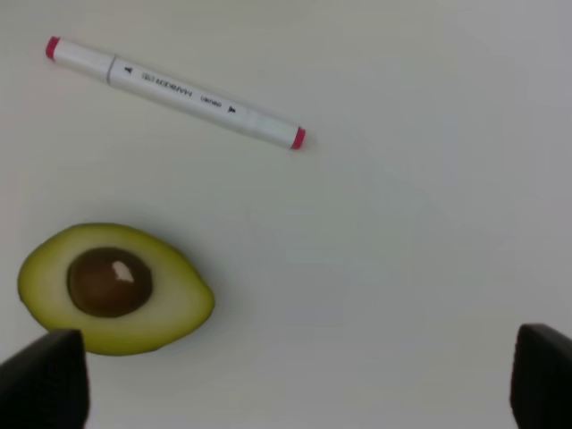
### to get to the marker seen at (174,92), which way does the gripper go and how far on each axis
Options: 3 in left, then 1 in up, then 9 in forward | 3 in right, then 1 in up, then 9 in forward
3 in left, then 1 in up, then 9 in forward

